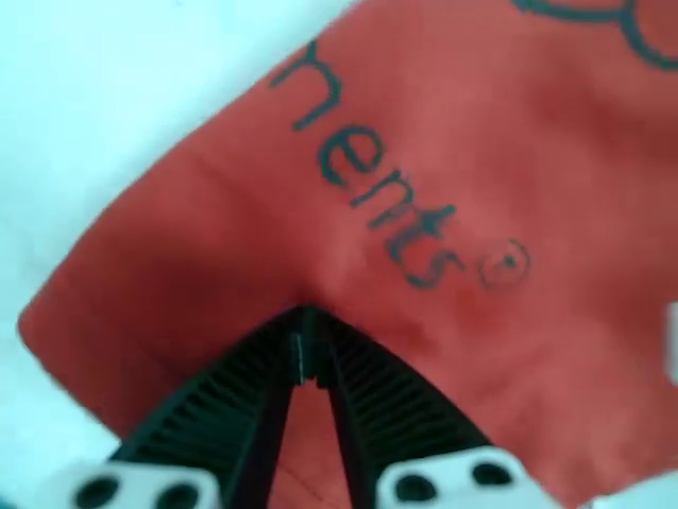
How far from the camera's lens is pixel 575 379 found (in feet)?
0.443

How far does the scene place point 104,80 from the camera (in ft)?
0.324

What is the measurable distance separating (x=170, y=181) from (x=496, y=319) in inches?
3.50

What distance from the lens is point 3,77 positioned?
0.098 metres

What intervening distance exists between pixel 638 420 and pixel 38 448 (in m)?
0.176

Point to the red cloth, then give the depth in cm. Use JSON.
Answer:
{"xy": [444, 158], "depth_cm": 11.0}

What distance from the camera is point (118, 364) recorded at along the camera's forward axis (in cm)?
12.6

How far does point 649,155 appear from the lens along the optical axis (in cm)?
11.1

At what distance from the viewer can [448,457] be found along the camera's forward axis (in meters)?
0.079

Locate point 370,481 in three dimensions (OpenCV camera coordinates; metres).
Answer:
(0.005, 0.037, 0.077)

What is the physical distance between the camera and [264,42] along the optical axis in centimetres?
9.6

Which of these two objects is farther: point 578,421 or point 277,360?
point 578,421

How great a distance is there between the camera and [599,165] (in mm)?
112

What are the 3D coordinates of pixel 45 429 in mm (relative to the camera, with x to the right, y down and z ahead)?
(-85, 50, 138)

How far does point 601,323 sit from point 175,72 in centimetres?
12.1
